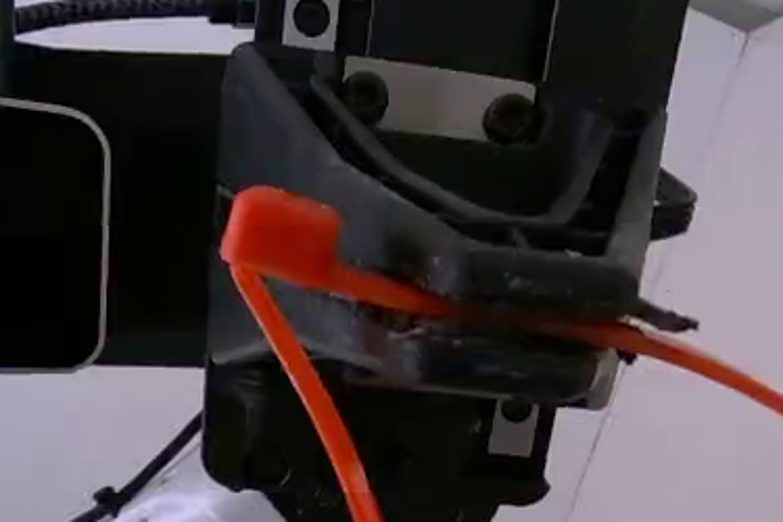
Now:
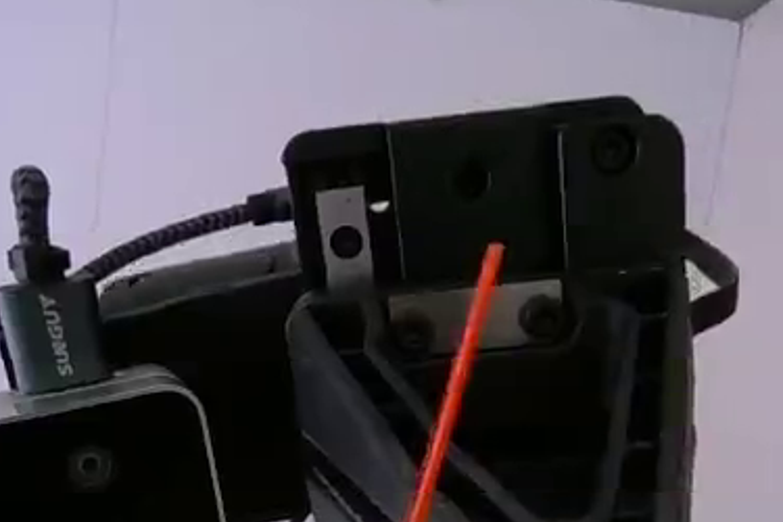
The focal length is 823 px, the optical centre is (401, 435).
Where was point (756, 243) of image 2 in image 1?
[724, 256]
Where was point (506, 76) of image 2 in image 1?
hidden
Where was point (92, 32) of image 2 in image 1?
out of view
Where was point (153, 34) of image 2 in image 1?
out of view
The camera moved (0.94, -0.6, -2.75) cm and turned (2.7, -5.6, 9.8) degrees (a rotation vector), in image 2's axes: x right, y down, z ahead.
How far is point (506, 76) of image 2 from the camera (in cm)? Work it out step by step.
Same point in image 1: hidden, so can't triangulate
Estimated depth ≈ 79.5 cm
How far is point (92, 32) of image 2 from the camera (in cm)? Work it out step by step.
Same point in image 1: out of view, so can't triangulate
Estimated depth ≈ 76.4 cm
